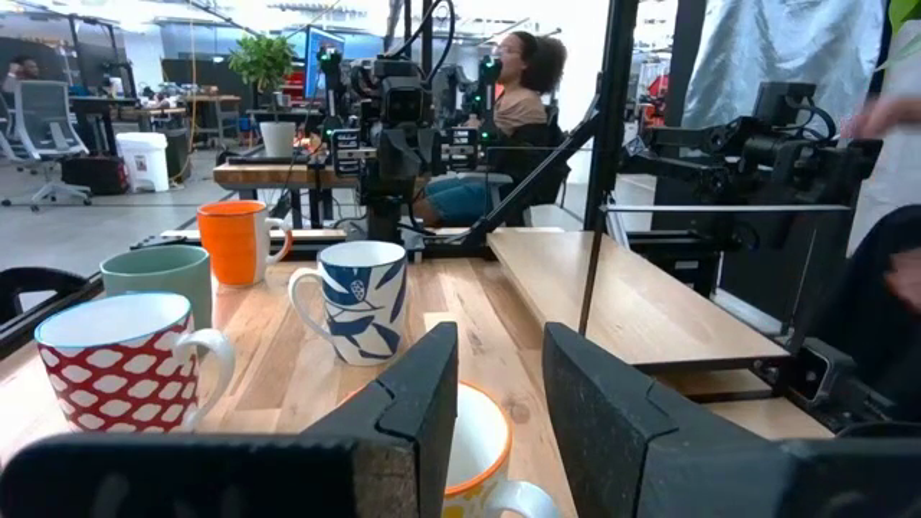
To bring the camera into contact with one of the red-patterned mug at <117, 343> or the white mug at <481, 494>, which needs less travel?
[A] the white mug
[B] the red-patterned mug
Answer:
[A] the white mug
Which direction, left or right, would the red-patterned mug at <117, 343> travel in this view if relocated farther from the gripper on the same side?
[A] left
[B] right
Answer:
[A] left
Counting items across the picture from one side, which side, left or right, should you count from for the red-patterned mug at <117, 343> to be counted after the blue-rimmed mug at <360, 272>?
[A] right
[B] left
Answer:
[A] right
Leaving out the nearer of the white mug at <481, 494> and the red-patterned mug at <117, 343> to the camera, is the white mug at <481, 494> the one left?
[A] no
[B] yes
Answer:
[A] no
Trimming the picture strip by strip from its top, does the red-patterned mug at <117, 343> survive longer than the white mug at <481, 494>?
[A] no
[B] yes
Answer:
[A] no
